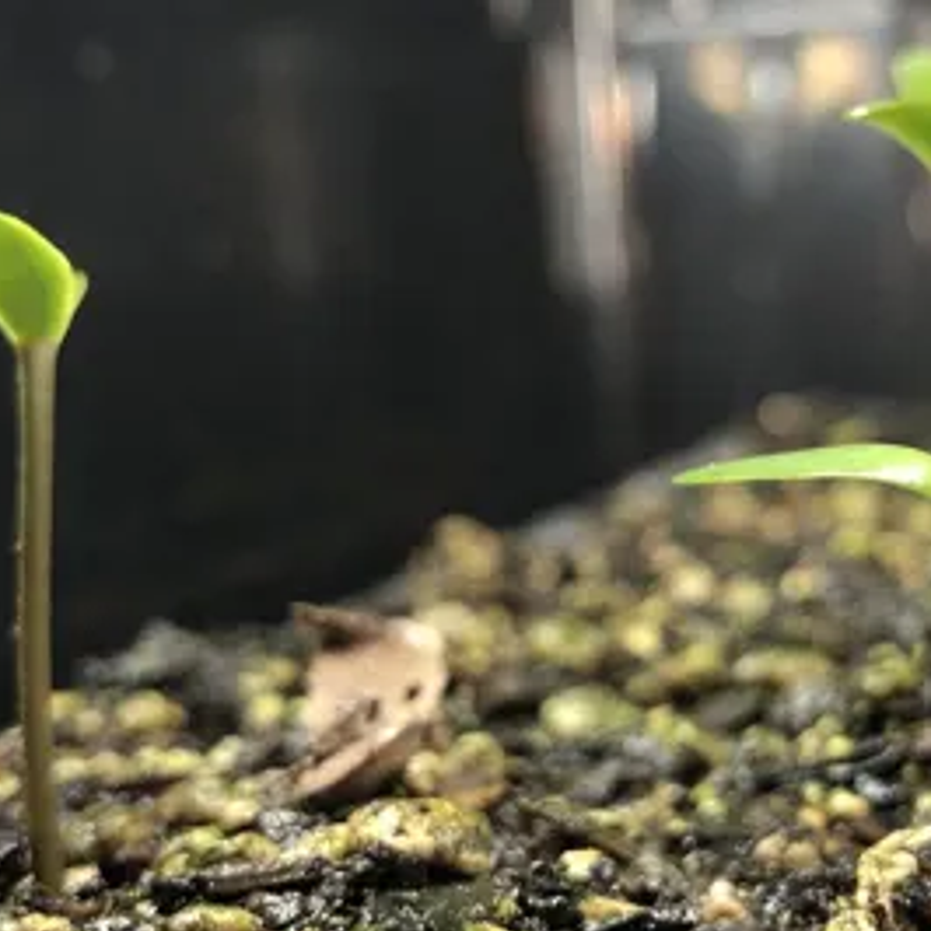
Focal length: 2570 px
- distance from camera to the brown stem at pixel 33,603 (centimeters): 10.5
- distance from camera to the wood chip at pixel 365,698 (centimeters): 12.9
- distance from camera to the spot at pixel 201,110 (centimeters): 16.6
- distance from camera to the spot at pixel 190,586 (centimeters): 16.3
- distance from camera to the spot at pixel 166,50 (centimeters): 16.3
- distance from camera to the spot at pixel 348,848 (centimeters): 11.1
